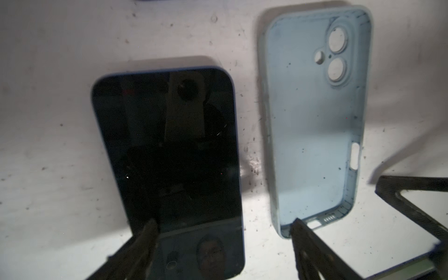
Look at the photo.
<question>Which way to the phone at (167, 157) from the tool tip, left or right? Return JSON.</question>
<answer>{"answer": "left"}</answer>
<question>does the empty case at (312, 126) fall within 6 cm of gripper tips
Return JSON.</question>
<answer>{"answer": false}</answer>
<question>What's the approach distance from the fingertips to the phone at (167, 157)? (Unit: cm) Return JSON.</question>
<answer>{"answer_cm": 1.7}</answer>
